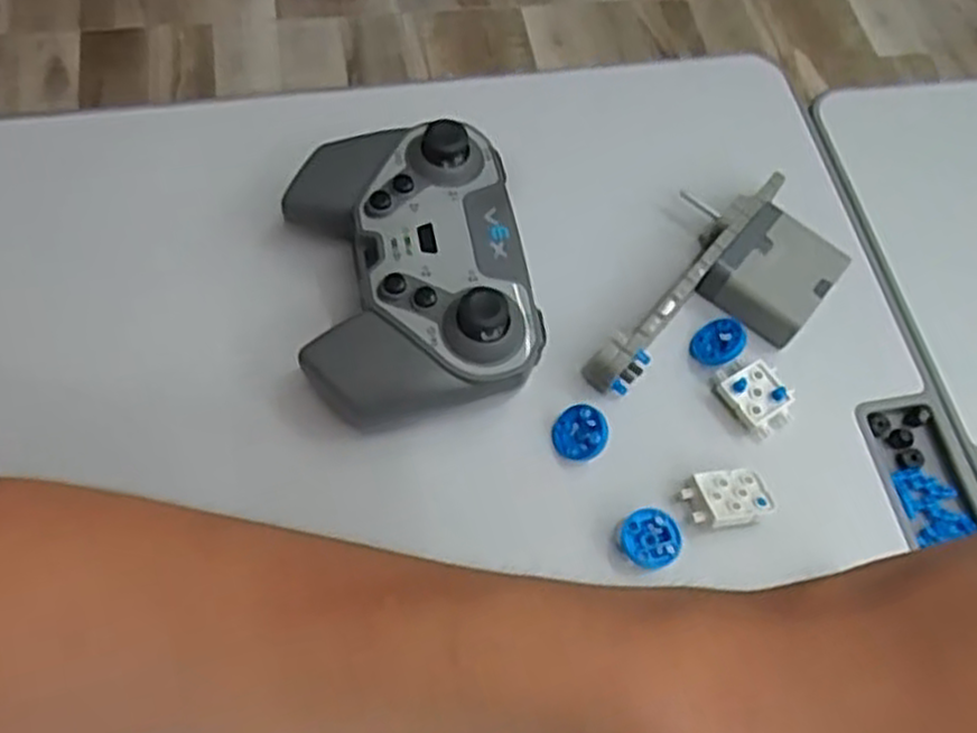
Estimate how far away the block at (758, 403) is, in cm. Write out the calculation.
Opposite edges: (727, 367), (779, 427)
Actual span ~ 3.6 cm
Span in the image = sqrt((779 - 727)**2 + (427 - 367)**2) = 79 px
Focal length ~ 830 px
Distance = focal length * actual span / span in the image = 830 * 3.6 / 79 = 37.8 cm
